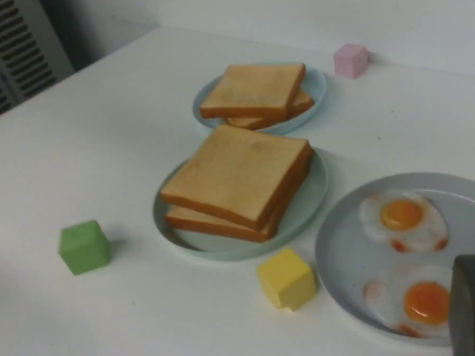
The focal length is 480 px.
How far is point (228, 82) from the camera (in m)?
0.652
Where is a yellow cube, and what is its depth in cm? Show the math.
Pixel: (285, 272)
Edges: (270, 258), (304, 303)
Apparent size = √((304 − 270)² + (303 − 258)²) = 56 px
Actual size ≈ 4.6 cm
Depth = focal length × actual size / apparent size = 480 × 4.6 / 56 = 39.4 cm
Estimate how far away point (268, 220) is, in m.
0.465
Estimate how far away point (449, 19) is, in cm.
60.1
